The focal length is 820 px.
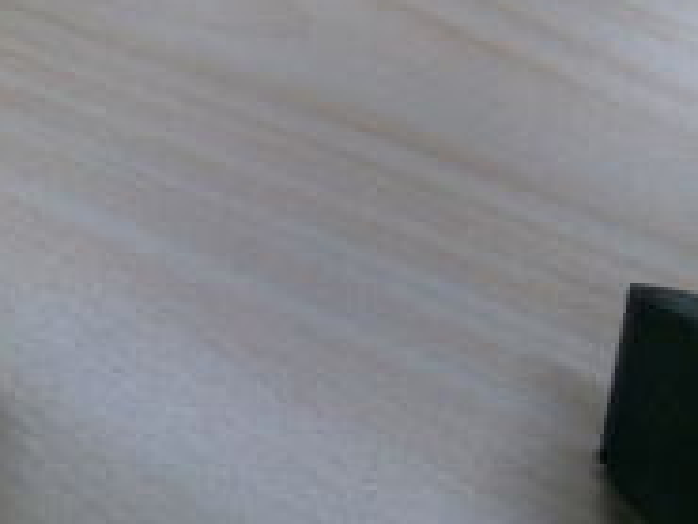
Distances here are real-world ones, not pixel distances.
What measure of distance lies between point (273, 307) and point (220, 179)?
2.4 centimetres

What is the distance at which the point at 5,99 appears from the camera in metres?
0.13

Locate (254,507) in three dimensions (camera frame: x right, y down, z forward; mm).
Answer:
(-12, 31, 102)

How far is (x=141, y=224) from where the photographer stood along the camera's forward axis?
121 millimetres

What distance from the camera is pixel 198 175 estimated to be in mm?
127

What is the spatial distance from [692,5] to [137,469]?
0.420ft

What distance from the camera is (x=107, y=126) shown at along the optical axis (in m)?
0.13

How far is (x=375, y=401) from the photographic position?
0.369ft

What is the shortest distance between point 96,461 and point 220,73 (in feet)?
0.23

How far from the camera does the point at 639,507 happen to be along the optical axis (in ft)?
0.34

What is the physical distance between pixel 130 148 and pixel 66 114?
13 millimetres

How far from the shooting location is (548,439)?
0.11 metres

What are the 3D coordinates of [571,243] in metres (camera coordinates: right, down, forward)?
(0.033, -0.003, 0.131)

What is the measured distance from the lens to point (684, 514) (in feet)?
0.28

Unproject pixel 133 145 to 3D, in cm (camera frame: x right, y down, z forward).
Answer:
(-3.4, -1.9, 12.8)

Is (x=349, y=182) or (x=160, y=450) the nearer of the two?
(x=160, y=450)

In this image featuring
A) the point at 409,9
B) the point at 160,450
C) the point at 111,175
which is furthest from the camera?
the point at 409,9

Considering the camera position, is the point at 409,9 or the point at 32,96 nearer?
the point at 32,96

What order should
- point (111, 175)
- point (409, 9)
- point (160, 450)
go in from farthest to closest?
point (409, 9) > point (111, 175) > point (160, 450)

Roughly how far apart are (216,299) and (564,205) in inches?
2.21

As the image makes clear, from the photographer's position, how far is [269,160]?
0.427ft
